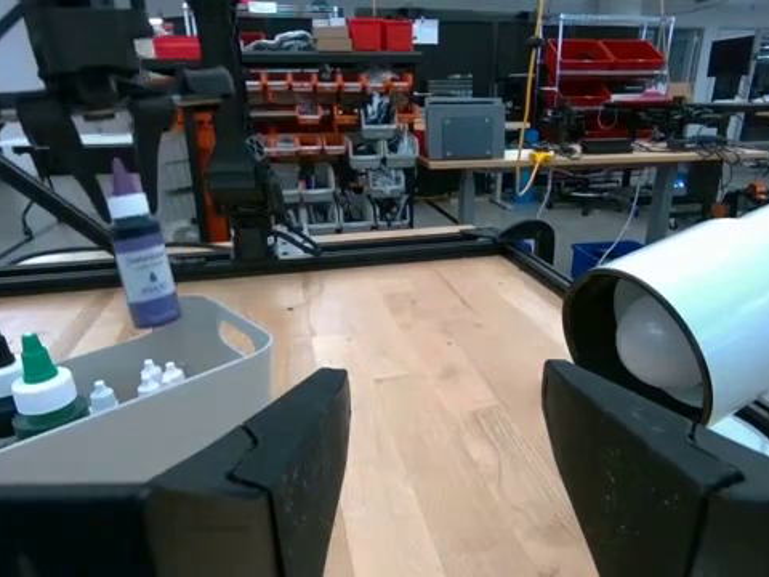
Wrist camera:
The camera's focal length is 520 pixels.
1. To center the gripper on the purple bottle at pixel <141, 257>, go left or right?
Left.
2. How far forward is the purple bottle at pixel <141, 257>, measured from the fingertips along where the gripper points? Give it in m. Roughly is fine.
Approximately 0.25 meters.
